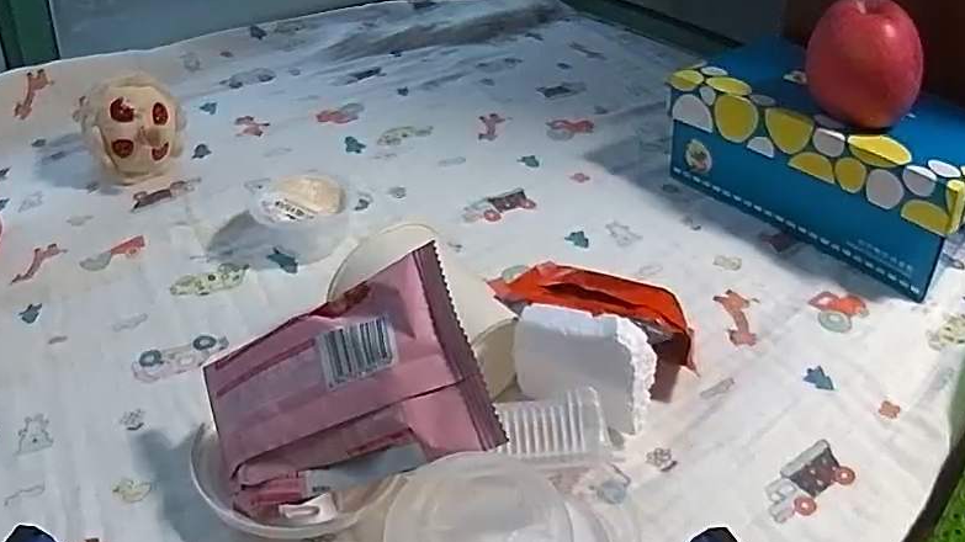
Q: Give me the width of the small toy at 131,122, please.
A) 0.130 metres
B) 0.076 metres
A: B
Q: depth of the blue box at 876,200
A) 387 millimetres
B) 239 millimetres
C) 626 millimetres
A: A
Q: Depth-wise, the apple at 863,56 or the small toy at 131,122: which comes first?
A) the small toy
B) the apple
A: B
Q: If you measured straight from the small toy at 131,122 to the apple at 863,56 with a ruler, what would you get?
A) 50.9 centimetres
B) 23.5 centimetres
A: A
